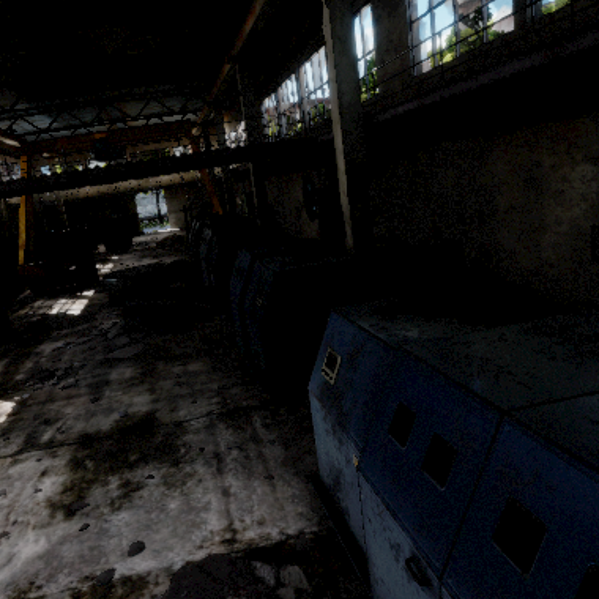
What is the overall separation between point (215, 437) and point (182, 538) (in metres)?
1.84

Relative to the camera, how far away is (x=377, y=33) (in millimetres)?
14311

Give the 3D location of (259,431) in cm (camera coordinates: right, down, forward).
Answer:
(-55, 166, 641)

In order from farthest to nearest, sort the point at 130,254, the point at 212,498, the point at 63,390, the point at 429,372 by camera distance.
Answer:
the point at 130,254 > the point at 63,390 > the point at 212,498 > the point at 429,372

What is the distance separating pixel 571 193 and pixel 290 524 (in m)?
7.40

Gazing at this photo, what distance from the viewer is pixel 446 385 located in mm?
2919

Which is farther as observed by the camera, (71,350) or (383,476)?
(71,350)

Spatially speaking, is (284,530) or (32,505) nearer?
(284,530)

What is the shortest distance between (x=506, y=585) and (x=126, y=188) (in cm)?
4798

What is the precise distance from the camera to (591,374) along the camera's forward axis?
9.19 feet

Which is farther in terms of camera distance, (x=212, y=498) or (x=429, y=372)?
(x=212, y=498)

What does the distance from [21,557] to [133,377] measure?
444 cm

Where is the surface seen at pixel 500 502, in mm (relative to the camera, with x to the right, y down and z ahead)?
(848, 880, 2379)

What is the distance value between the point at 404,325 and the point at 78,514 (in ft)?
12.4

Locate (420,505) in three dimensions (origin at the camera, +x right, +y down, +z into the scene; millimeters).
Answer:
(618, 1102, 2868)

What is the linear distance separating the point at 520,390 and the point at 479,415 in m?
0.25

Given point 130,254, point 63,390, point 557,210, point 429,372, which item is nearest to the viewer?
point 429,372

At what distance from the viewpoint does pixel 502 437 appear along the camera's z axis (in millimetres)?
2464

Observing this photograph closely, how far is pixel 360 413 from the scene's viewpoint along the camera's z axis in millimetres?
3926

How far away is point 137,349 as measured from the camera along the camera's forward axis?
10.3 m

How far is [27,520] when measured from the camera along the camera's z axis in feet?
16.2

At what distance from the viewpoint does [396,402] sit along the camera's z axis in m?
3.33

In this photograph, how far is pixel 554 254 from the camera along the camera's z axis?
974 centimetres
